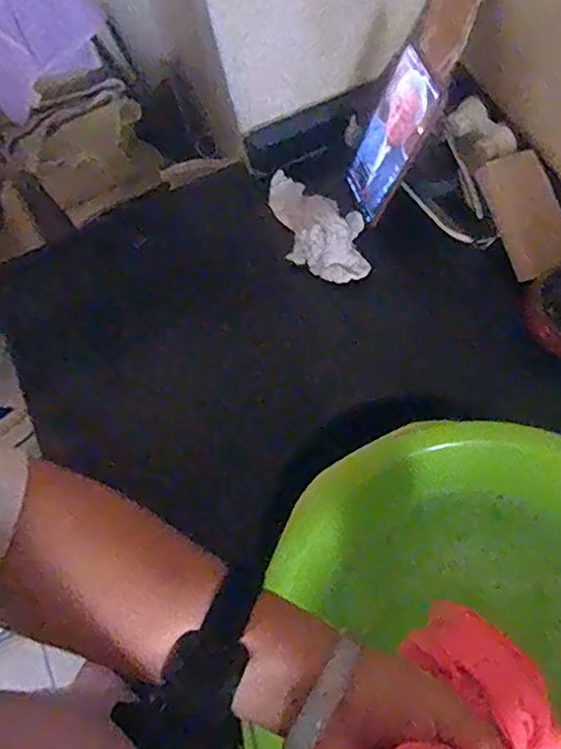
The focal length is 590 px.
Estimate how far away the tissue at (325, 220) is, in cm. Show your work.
Opposite edges: (270, 209), (370, 264)
True size across the line of sight ≈ 11.5 cm
Apparent size = √((370 - 270)² + (264 - 209)²) = 114 px
Distance from the camera = focal length × true size / apparent size = 590 × 11.5 / 114 = 59.5 cm
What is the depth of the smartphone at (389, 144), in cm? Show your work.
Opposite edges: (427, 68), (358, 211)
True size across the line of sight ≈ 14.9 cm
Apparent size = √((427 - 358)² + (211 - 68)²) = 159 px
Distance from the camera = focal length × true size / apparent size = 590 × 14.9 / 159 = 55.3 cm
